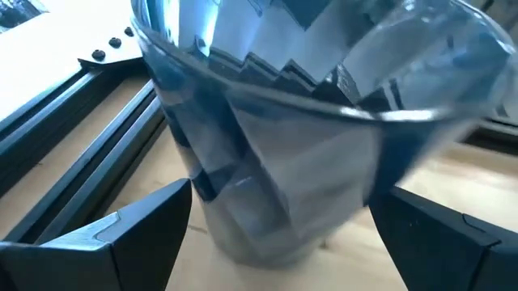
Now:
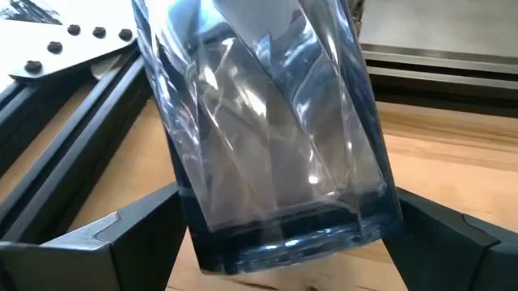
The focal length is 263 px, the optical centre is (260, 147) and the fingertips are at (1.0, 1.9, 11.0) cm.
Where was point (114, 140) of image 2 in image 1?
[157, 129]
